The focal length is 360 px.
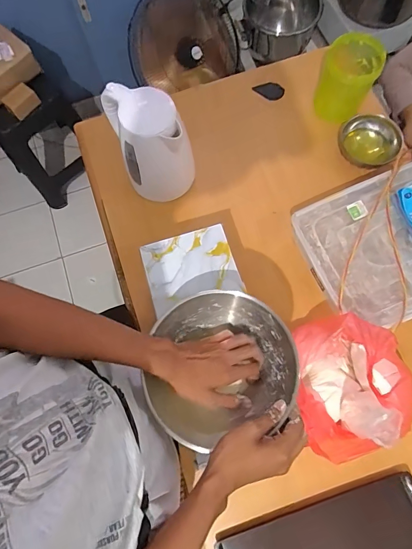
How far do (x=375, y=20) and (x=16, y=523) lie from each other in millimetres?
1964

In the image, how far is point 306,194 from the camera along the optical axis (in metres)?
0.827

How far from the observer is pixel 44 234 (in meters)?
1.691

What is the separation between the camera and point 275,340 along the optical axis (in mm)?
557

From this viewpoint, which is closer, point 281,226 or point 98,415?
point 98,415

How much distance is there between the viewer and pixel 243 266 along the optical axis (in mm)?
773

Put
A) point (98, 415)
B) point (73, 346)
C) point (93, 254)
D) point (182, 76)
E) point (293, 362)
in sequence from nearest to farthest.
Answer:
point (98, 415) < point (73, 346) < point (293, 362) < point (182, 76) < point (93, 254)

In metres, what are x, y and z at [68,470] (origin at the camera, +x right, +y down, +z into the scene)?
(-0.114, 0.162, 0.299)

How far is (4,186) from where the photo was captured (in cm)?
160.6

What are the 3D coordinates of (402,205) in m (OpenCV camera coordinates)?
(0.380, -0.133, 0.699)

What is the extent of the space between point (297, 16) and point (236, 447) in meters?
1.679

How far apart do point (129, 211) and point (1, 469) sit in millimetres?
629

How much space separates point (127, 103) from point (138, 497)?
0.607 meters

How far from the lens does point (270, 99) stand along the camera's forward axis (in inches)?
34.88

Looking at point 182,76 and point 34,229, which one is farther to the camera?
point 34,229

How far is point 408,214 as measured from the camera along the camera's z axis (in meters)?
0.694

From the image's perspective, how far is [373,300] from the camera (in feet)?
2.279

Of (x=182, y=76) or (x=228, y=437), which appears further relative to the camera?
(x=182, y=76)

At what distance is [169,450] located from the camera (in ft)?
1.663

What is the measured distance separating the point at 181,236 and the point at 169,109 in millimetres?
224

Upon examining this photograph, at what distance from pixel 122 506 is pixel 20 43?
135.2cm

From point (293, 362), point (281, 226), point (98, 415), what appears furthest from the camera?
point (281, 226)

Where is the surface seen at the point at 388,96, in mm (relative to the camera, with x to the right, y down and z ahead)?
(615, -601, 1216)
